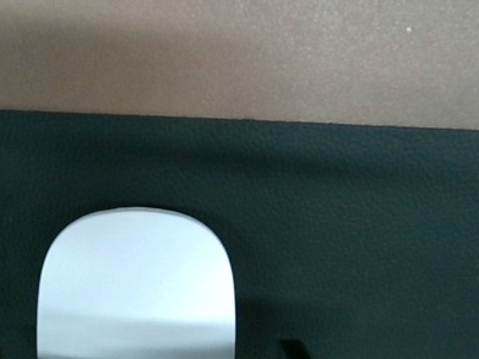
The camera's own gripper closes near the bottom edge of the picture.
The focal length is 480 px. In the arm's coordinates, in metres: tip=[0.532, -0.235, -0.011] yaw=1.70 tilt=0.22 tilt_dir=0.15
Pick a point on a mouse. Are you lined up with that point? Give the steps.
Mouse: at (137, 338)
Spot straight below the gripper: (141, 351)
Gap right in the image ≈ 0.000 m
Gap up in the image ≈ 0.015 m
Image right, in the arm's axes = (cos(yaw), sin(yaw)) = (cos(1.70), sin(1.70)) = (-0.129, 0.992)
Image up, in the arm's axes = (-sin(yaw), cos(yaw)) = (-0.992, -0.129)
Move = gap right * image right + gap up * image up = 0.000 * (-0.129, 0.992) + 0.015 * (-0.992, -0.129) = (-0.015, -0.002) m
Goal = tip + move = (0.532, -0.235) + (-0.015, -0.002) = (0.517, -0.237) m
Distance to move = sqrt((-0.015)^2 + (-0.002)^2) = 0.015 m
Lined up (within 0.02 m)? 0.015 < 0.02, so yes
